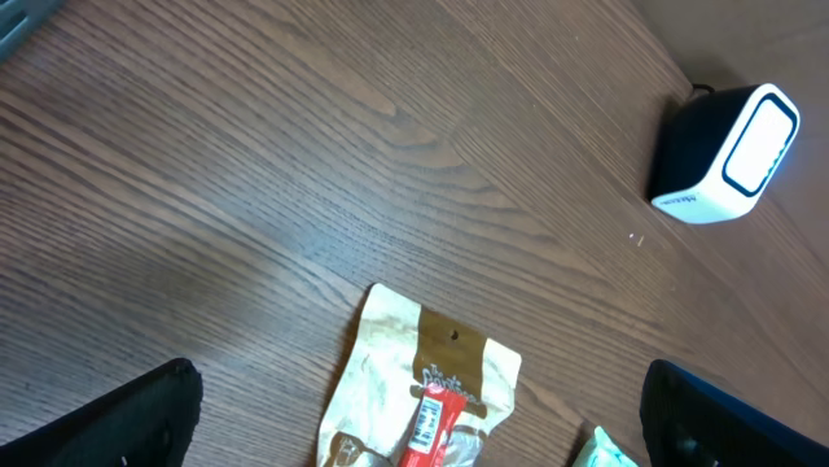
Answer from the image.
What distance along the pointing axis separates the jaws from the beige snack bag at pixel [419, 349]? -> 6.0 inches
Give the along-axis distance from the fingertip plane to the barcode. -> 4.4 inches
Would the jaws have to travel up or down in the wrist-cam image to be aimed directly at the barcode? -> down
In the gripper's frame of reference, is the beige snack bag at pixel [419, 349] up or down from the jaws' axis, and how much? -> down by 4.9 inches
